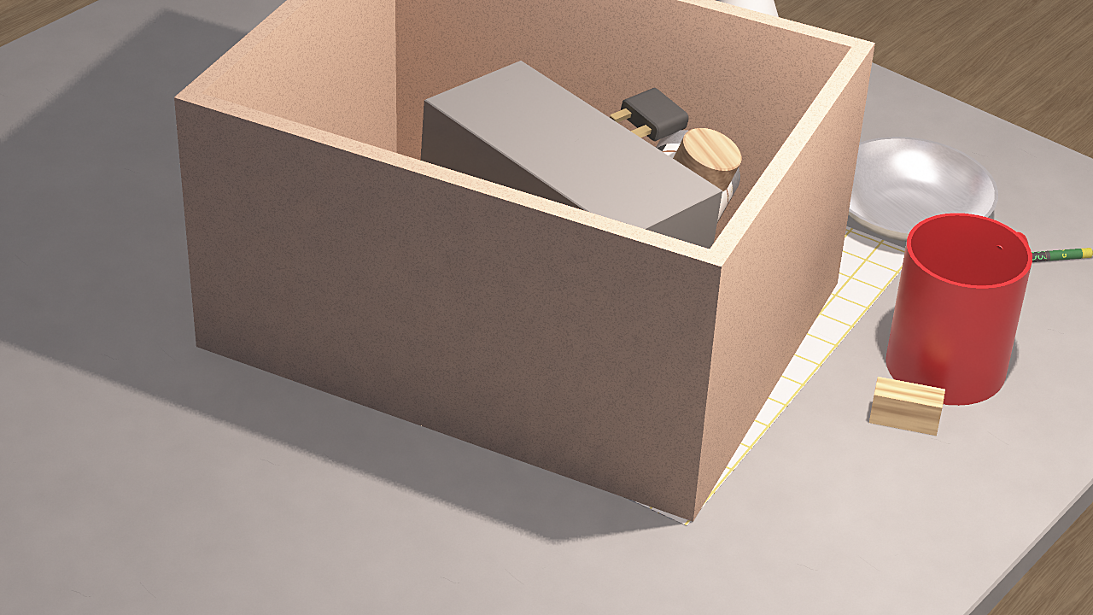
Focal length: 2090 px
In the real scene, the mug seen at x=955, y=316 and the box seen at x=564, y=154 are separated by 0.30m, point to point.
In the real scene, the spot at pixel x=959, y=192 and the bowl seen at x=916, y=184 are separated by 0.04m, point to point.
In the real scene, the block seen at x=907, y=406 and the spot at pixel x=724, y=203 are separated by 0.20m, point to point.
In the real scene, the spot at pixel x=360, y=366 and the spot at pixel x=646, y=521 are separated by 0.23m, point to point.
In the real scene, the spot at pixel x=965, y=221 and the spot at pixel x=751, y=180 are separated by 0.17m, point to point.
